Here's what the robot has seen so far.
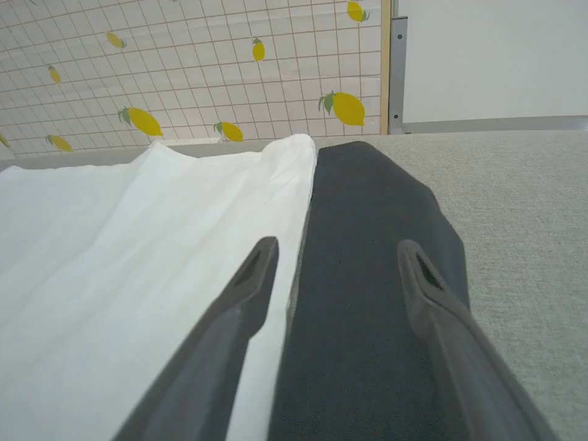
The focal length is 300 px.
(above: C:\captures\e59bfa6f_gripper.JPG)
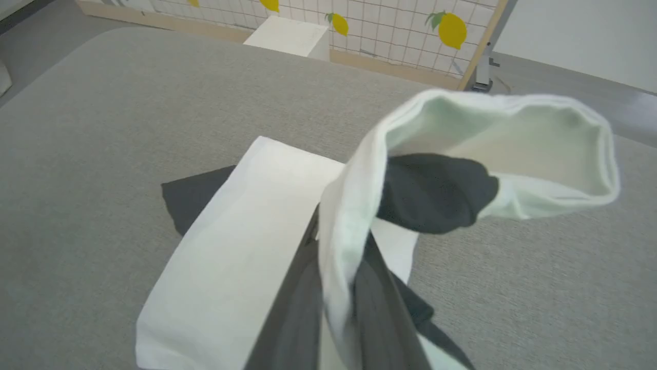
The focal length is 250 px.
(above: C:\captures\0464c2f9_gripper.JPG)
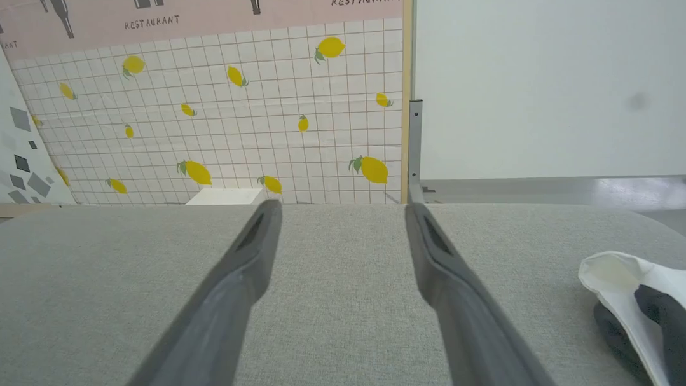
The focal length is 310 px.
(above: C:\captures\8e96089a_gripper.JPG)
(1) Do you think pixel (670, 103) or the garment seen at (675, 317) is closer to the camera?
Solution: garment seen at (675, 317)
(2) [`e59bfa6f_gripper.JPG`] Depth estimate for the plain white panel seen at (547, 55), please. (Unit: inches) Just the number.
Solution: 27.9
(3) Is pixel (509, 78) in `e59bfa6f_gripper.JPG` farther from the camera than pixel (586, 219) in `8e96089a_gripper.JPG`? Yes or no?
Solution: Yes
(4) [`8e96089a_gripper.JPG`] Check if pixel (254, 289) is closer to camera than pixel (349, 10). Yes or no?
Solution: Yes
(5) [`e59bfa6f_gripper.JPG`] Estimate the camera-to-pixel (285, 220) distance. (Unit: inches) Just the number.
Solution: 7.8
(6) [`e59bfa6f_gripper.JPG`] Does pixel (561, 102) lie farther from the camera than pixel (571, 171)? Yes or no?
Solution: Yes
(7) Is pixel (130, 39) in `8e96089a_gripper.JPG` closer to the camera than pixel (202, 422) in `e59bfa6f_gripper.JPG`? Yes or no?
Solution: No
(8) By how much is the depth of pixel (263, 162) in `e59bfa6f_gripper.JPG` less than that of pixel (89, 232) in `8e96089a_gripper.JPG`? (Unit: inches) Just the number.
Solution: 7.0
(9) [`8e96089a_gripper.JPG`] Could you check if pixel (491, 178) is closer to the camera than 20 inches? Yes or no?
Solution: No
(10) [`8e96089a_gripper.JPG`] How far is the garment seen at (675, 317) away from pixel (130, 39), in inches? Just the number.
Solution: 46.7
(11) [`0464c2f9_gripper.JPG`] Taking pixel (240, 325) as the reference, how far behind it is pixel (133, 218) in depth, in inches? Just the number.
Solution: 1.9
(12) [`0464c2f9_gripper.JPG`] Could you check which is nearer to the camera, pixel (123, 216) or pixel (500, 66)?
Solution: pixel (123, 216)
